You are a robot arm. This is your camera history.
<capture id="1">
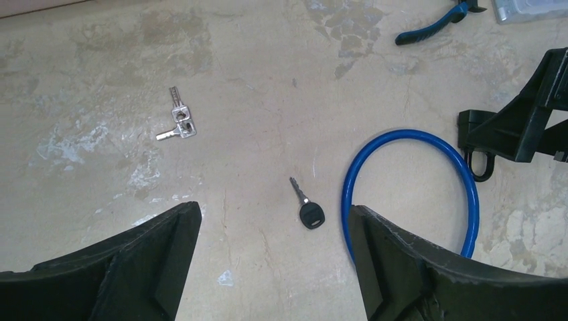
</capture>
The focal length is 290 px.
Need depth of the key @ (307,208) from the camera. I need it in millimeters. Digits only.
327
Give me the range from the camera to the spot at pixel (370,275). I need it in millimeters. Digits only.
112
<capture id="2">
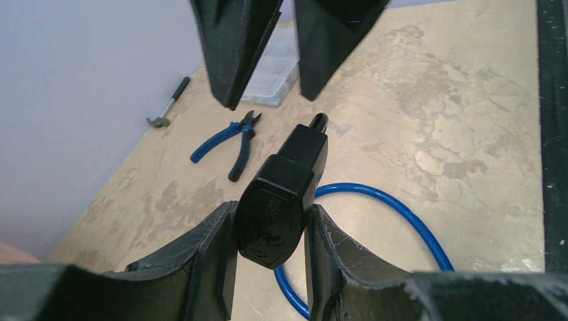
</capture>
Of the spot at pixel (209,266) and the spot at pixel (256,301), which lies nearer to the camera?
spot at pixel (209,266)
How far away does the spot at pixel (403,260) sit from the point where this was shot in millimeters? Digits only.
318
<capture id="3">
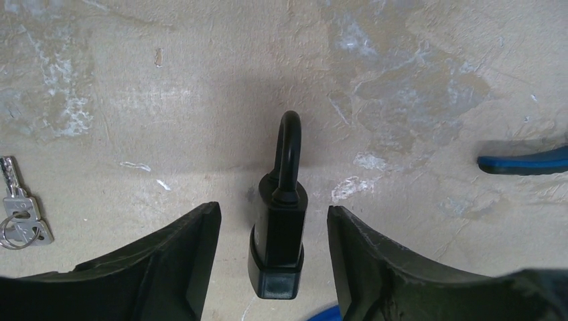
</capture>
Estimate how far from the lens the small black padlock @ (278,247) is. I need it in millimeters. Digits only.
134
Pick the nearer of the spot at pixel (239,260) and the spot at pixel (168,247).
spot at pixel (168,247)
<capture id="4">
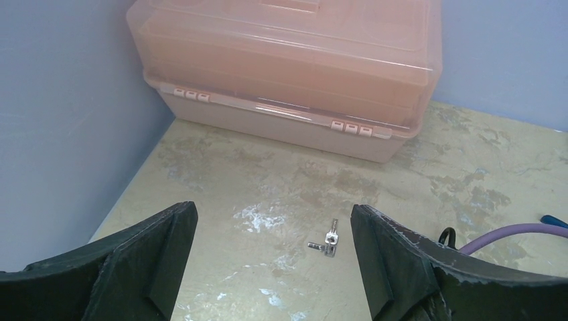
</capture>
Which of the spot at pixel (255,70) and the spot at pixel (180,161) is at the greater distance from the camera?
spot at pixel (180,161)
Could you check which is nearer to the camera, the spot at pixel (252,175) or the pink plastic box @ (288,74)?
pink plastic box @ (288,74)
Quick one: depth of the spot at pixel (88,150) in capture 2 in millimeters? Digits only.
567
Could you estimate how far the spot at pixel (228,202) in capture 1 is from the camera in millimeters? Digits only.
317
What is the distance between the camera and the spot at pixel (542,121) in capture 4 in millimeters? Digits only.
542
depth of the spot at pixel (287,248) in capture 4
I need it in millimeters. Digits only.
429
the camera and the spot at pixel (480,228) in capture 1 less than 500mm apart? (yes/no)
yes
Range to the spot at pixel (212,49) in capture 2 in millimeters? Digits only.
132
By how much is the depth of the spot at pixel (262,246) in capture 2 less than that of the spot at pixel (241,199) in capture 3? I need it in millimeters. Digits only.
58
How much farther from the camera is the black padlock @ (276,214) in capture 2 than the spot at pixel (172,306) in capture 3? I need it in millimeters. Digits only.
29
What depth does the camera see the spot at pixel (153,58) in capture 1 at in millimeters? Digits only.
319
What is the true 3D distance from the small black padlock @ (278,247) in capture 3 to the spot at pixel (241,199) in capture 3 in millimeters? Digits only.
58
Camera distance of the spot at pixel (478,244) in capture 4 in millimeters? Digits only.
424
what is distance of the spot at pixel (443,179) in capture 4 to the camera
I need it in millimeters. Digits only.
487
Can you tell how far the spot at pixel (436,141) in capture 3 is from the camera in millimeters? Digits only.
182
